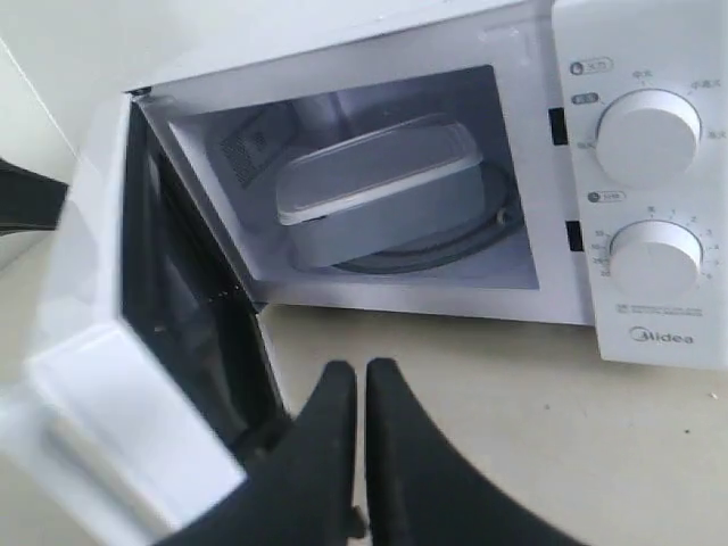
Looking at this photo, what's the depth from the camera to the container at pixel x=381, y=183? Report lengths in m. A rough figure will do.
0.46
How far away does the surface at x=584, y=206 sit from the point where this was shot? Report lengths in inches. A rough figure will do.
12
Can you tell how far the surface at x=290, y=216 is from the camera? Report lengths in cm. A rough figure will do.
47
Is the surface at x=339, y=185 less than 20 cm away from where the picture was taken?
No
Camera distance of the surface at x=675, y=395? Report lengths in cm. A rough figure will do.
36
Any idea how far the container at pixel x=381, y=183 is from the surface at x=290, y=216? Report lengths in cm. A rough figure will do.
8
